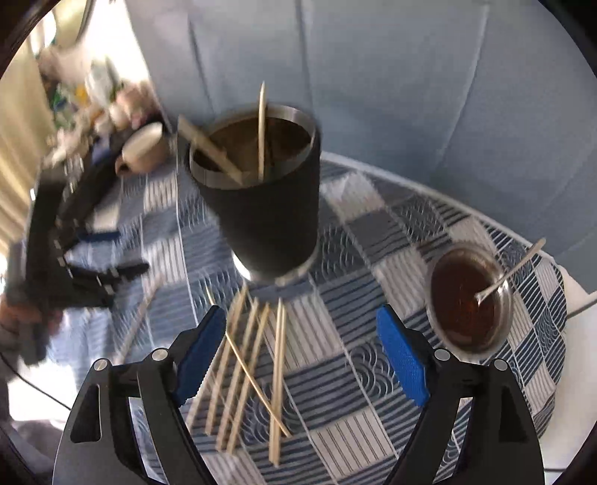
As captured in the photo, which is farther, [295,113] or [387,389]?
[387,389]

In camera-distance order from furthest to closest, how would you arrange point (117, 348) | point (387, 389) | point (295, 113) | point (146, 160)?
point (146, 160) > point (117, 348) > point (387, 389) > point (295, 113)

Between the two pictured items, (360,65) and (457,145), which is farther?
(457,145)

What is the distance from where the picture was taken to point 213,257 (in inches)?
11.27

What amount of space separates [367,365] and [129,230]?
0.409m

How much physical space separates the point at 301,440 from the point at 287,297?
0.540 ft

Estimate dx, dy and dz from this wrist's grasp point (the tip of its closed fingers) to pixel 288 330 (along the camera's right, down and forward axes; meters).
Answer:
(-0.011, 0.054, 0.110)

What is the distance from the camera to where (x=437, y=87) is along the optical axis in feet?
0.581

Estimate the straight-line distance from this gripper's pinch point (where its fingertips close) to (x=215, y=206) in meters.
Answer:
0.094

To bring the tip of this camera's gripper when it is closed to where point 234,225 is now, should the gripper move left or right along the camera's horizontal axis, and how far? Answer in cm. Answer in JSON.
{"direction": "left", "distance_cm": 5.0}

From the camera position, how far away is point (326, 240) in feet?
0.954

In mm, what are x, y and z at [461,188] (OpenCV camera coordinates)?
(247, -89, 275)

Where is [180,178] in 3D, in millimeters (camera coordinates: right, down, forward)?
(-214, -125, 366)

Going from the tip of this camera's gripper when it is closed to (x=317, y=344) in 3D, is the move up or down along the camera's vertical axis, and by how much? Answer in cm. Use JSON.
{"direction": "down", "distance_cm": 6.7}

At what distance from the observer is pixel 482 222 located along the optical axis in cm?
28.7

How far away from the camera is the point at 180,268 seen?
0.281 metres

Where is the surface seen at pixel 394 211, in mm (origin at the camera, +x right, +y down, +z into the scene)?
(138, -52, 306)

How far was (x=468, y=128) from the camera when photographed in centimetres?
19.7

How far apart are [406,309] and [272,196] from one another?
200 millimetres

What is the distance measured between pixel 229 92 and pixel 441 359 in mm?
426

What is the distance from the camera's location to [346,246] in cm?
28.5

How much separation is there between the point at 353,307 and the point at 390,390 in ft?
0.342

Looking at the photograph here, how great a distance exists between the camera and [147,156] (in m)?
0.341

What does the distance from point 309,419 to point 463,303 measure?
22.1cm

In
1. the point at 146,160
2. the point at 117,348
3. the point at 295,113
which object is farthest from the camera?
the point at 146,160

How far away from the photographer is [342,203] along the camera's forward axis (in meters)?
0.318

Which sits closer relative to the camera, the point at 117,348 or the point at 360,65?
the point at 360,65
